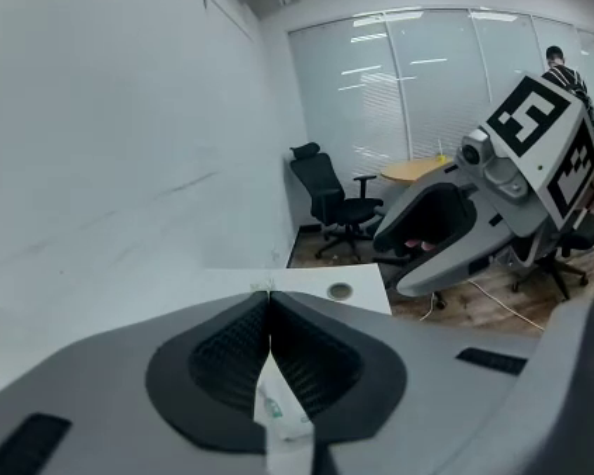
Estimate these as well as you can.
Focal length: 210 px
<question>Would you say pixel (402, 65) sits under 3.5 m away from the camera?
A. Yes
B. No</question>
<answer>A</answer>
<question>How far is pixel (304, 27) from pixel (288, 233)?
A. 1.57 m
B. 2.24 m
C. 4.57 m
D. 3.20 m</question>
<answer>B</answer>
<question>Roughly how far is pixel (402, 65) from pixel (253, 49) in the actual scene?
A. 1.54 m
B. 4.98 m
C. 2.77 m</question>
<answer>A</answer>
